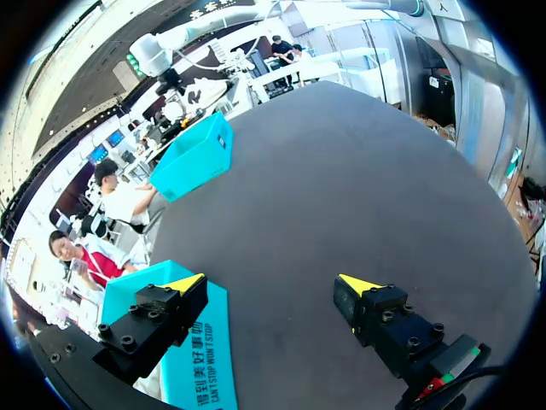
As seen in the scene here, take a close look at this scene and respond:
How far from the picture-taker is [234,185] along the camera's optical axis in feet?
1.735

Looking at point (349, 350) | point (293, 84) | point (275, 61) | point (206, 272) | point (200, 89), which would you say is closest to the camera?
point (349, 350)

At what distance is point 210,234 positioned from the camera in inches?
17.29

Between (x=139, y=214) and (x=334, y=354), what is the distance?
1.702 meters

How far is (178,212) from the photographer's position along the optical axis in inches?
22.95

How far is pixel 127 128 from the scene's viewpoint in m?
4.491

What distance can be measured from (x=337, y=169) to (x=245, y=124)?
0.643m

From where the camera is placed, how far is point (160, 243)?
0.519 m

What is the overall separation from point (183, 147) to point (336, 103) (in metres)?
0.784

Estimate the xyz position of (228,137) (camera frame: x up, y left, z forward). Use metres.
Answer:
(0.312, 0.186, 0.722)

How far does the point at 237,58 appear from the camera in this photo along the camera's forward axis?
2.427 m

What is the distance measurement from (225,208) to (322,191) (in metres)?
0.255

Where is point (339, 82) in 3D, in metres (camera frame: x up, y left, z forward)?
(1.297, -0.701, 1.414)

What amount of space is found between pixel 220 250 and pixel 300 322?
0.237 m

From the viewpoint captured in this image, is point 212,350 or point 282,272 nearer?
point 212,350

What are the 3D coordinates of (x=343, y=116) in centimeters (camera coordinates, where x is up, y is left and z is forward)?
(32.3, -25.1, 53.5)

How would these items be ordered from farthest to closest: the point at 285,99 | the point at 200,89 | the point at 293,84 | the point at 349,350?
the point at 293,84, the point at 285,99, the point at 200,89, the point at 349,350

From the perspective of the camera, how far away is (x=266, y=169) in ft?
1.671

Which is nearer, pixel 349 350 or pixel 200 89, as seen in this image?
pixel 349 350

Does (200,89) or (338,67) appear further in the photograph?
(338,67)

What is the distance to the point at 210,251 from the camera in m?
0.402

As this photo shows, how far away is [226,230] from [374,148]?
1.390 ft

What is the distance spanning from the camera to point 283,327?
0.238 metres
